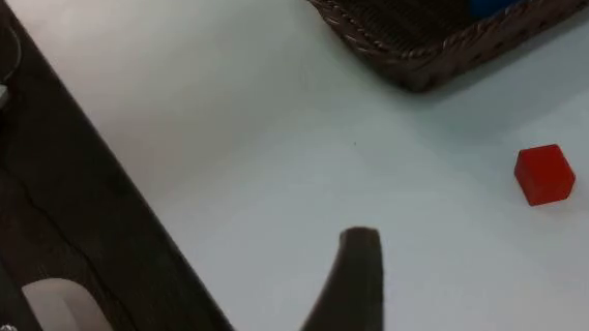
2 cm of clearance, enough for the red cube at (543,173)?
no
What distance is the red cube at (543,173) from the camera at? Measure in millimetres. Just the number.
432
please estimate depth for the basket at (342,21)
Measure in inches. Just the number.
19.4
